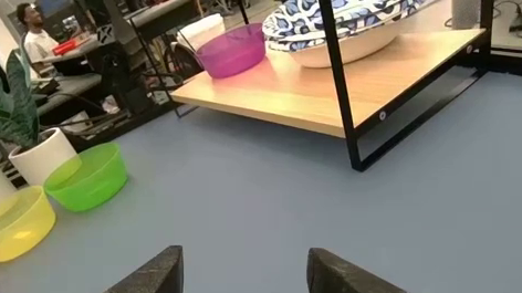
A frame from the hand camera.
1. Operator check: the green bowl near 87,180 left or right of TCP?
For the green bowl near 87,180, it's left.
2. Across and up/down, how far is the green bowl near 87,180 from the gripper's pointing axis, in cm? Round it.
Aligning the claw with the green bowl near 87,180 in the gripper's frame takes 17 cm to the left and 8 cm down.
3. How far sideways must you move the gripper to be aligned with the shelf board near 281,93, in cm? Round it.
Estimate: 7 cm to the right.
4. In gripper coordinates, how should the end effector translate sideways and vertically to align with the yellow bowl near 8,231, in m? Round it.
Move the gripper 0.26 m to the left and 0.13 m down.
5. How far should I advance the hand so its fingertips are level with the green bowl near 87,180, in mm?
Estimated 344 mm.
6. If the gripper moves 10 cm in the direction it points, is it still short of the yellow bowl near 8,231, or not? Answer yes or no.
Yes
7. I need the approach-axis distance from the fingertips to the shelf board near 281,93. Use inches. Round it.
14 in or so.
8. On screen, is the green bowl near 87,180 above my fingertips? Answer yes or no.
Yes.
